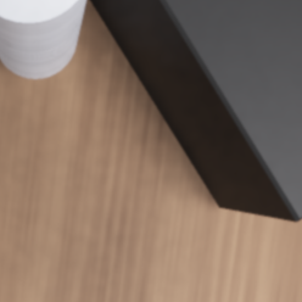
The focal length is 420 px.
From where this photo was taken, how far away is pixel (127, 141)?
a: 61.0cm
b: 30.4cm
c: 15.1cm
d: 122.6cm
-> c
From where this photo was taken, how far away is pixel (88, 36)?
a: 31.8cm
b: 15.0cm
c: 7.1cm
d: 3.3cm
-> b
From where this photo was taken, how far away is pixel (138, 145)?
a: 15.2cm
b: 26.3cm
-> a
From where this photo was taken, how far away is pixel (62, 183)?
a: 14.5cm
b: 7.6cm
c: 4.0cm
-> a
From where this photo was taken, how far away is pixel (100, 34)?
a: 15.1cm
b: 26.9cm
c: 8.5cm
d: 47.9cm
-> a
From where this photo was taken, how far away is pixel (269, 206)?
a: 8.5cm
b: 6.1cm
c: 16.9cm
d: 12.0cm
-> d
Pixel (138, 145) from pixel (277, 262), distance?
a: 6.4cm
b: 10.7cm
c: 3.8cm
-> a
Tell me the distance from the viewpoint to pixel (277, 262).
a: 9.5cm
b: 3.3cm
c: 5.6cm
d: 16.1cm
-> d
